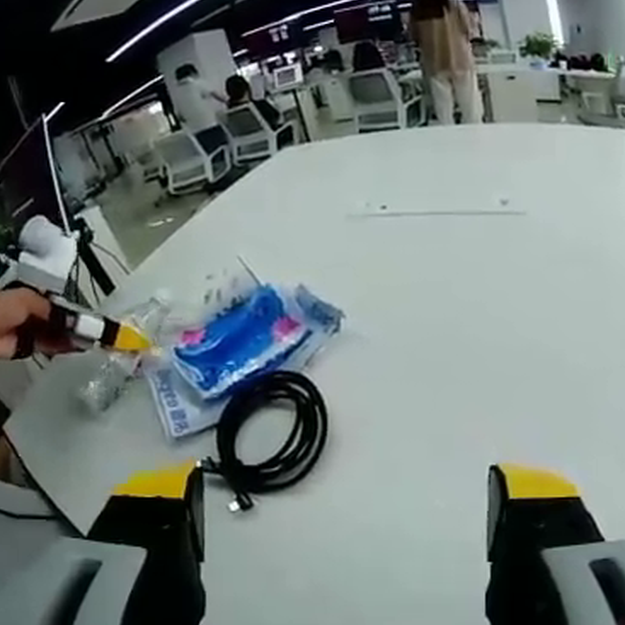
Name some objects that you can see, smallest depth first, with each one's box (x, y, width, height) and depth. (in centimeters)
- coiled black cable: [206, 371, 123, 140]; 26.1 cm
- blue plastic package: [146, 284, 198, 155]; 31.7 cm
- blue plastic package: [172, 284, 140, 116]; 35.9 cm
- green potted plant: [519, 32, 40, 34]; 228.6 cm
- white office chair: [347, 70, 77, 63]; 240.5 cm
- black computer monitor: [334, 2, 70, 42]; 244.3 cm
- white office chair: [223, 102, 73, 61]; 272.2 cm
- black computer monitor: [244, 20, 63, 40]; 279.4 cm
- white office chair: [155, 129, 77, 65]; 286.1 cm

